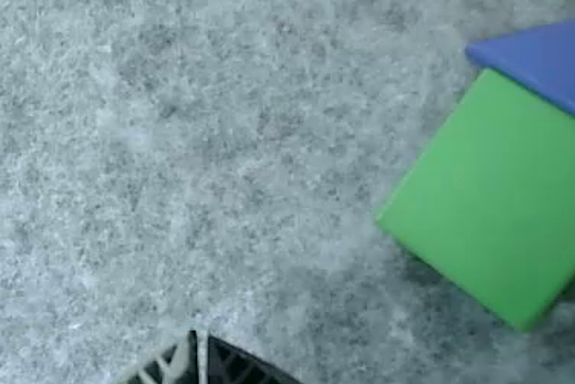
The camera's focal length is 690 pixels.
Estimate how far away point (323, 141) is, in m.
0.149
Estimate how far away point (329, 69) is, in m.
0.150
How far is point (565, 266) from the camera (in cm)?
12.1
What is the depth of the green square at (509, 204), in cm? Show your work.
Physical size ~ 3.5 cm
Opposite edges: (454, 281), (573, 118)
Size in the image = sqrt((573 - 454)**2 + (281 - 118)**2) = 202 px
Depth = focal length * physical size / size in the image = 690 * 3.5 / 202 = 12.0 cm
